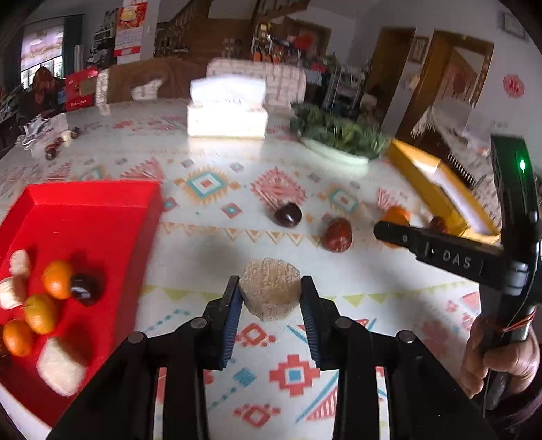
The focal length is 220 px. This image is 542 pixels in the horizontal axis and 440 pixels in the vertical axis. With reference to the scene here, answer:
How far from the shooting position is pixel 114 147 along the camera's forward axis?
0.284m

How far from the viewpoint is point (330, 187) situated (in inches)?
11.77

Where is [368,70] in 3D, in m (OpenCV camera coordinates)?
(1.691, -2.623, 2.764)

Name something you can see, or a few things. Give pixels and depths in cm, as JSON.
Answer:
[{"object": "plum", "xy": [288, 214], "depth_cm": 20.8}, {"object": "date", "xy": [337, 234], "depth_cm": 19.3}, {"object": "red tray", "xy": [88, 221], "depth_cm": 16.9}, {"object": "pale round fruit chunk", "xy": [269, 291], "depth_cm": 10.5}]

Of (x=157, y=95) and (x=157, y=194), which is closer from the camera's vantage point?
(x=157, y=194)

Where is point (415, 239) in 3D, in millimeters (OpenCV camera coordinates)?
(97, 12, 120)

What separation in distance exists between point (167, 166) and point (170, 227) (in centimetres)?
11.7

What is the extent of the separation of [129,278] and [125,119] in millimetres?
451

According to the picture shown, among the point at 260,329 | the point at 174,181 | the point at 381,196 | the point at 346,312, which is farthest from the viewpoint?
the point at 381,196

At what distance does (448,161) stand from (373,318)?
63.65 inches

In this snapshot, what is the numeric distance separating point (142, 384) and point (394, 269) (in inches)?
9.63

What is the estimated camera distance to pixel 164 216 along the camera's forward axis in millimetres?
202

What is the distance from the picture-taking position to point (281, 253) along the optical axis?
0.652 feet

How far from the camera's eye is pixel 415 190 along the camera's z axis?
372 mm

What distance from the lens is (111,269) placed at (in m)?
0.144

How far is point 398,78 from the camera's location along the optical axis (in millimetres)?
2159

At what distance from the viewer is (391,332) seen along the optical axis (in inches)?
6.06

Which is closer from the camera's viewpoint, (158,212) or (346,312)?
(346,312)
